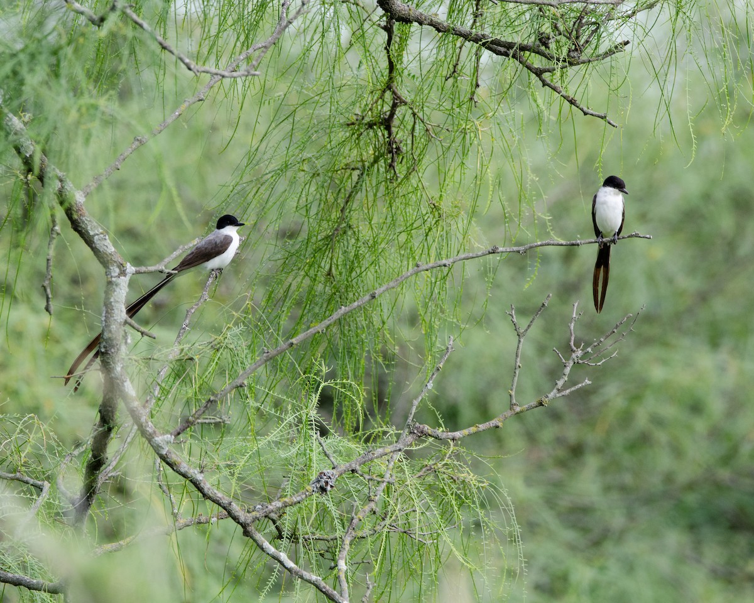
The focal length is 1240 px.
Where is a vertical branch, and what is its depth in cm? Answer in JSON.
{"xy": [394, 99], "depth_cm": 161.7}
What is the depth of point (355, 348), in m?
1.666
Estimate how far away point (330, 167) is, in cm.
166.2
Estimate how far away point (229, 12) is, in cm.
159.5
